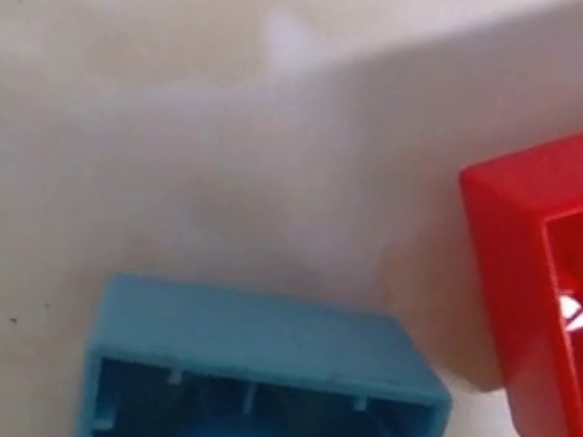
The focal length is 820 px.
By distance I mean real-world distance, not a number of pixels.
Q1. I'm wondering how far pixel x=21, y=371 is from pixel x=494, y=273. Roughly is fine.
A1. 2 inches

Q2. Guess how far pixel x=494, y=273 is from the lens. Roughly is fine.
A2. 3 inches

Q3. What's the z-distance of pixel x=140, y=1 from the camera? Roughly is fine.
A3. 3 inches

